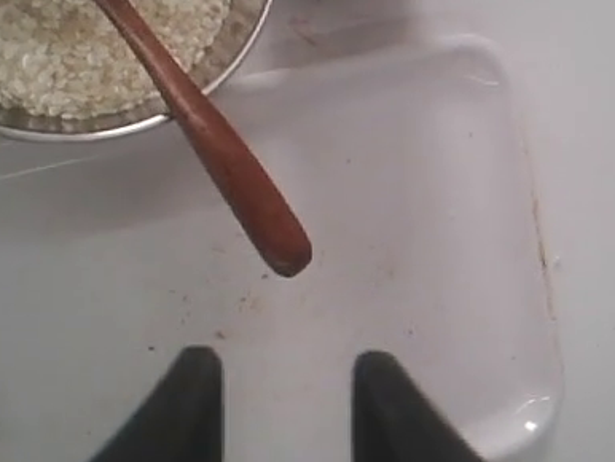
(1) Quick sanity check: point 362,349 more than 100 mm out from the camera? Answer yes or no.
Solution: yes
(2) How far from the camera would you say point 595,368 is? Tell me briefly.
Solution: Looks like 418 mm.
(3) Give me the depth of the steel bowl near 250,16. Tell me briefly.
Solution: It's 257 mm away.
